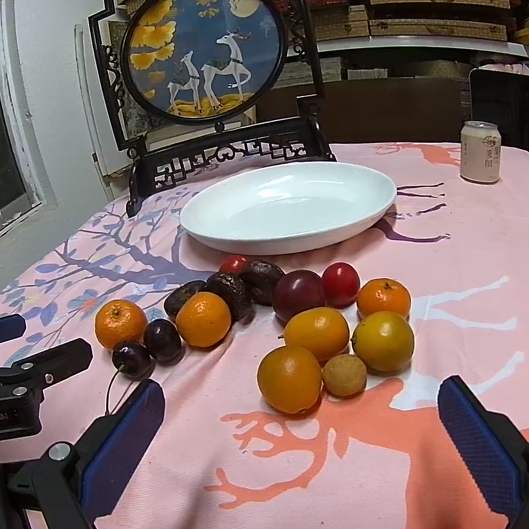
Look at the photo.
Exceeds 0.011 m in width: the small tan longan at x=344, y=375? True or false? true
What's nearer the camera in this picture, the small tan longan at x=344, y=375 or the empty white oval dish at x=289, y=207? The small tan longan.
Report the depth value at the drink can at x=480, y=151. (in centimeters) About 40.1 cm from the camera.
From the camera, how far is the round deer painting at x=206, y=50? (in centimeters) 45.8 cm from the camera.
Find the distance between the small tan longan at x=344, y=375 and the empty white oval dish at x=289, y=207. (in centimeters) Straight line: 28.2 cm.
